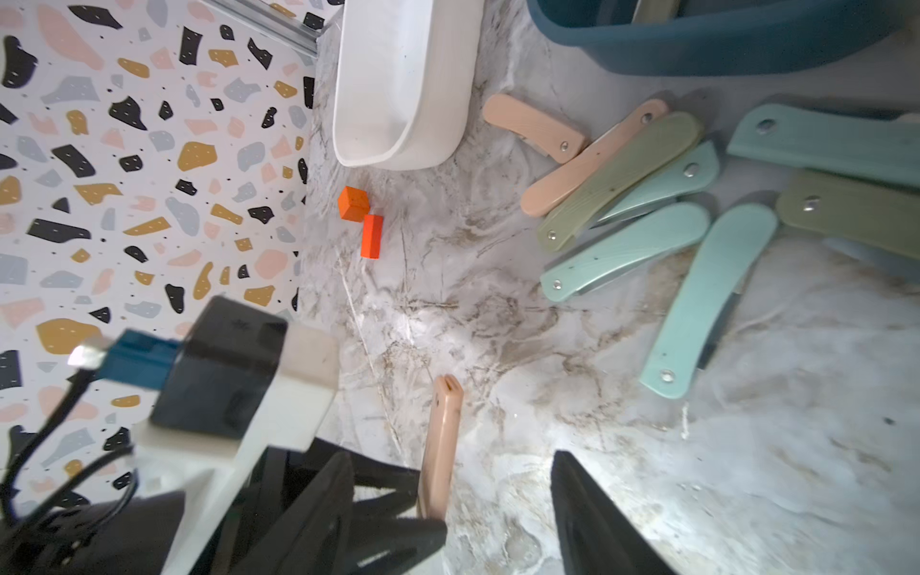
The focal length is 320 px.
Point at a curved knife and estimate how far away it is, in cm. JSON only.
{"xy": [669, 230], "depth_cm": 16.9}
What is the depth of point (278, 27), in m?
0.579
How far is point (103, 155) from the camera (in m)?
0.482
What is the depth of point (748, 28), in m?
0.108
